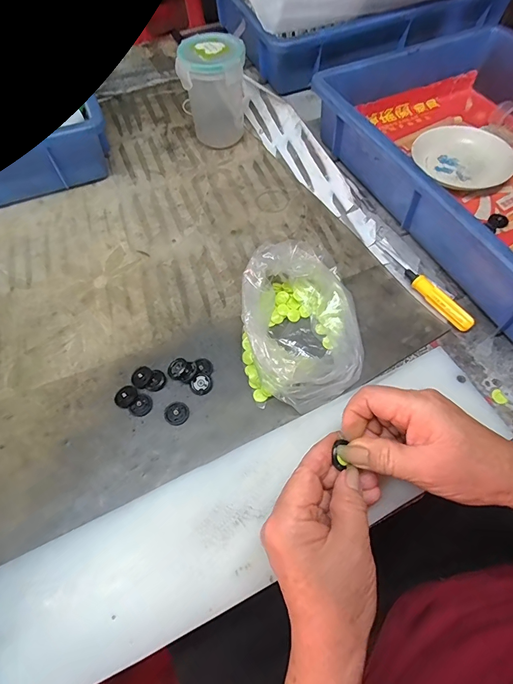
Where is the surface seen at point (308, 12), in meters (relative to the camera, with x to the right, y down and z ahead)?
(0.069, -0.438, 0.502)

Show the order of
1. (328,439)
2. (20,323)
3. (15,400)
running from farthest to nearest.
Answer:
(20,323) > (15,400) > (328,439)

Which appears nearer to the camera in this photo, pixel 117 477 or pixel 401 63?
pixel 117 477

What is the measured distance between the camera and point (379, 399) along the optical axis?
248 millimetres

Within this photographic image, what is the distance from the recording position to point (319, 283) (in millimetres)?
369

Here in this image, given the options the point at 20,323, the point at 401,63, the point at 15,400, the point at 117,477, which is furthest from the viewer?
the point at 401,63

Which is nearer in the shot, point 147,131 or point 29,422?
point 29,422

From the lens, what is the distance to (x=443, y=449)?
225 millimetres

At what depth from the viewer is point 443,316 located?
366 millimetres

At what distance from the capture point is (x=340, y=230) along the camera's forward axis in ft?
1.40

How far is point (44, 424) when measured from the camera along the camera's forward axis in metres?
0.33

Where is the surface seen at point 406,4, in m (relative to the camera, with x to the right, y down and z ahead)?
(0.206, -0.462, 0.517)

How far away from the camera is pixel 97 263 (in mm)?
413

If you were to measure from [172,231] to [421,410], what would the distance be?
1.082 ft

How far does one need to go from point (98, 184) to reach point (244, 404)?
1.128 ft

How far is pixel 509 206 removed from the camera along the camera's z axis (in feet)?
1.41

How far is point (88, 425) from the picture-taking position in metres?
0.33

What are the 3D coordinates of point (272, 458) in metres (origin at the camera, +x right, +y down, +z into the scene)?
(0.013, 0.093, 0.299)

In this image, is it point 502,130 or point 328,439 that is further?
point 502,130

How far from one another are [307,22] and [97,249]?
1.380 ft

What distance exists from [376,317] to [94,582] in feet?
1.05

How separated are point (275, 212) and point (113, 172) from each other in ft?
0.72

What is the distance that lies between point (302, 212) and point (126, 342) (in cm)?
25.0
